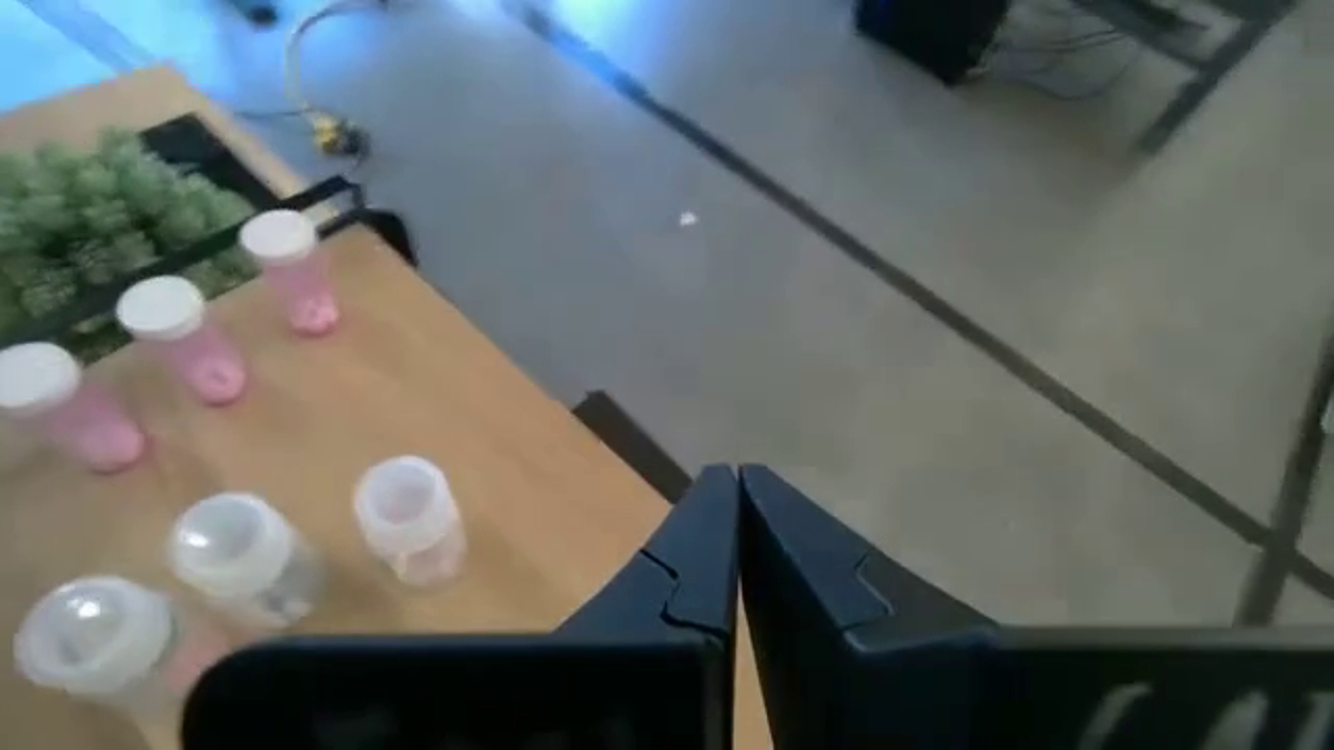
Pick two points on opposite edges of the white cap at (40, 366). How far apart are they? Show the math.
Actual size ≈ 2.5 cm
Opposite edges: (40, 342), (40, 411)
Size in the image = 411 − 342 = 69 px
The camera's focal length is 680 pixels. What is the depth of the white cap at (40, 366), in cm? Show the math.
Depth = focal length × actual size / size in the image = 680 × 2.5 / 69 = 24.6 cm
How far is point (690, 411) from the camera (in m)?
1.45
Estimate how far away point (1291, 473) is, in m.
1.66
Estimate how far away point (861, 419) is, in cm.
151.9
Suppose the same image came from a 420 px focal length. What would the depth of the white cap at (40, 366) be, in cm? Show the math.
Depth = focal length × actual size / size in the image = 420 × 2.5 / 69 = 15.2 cm
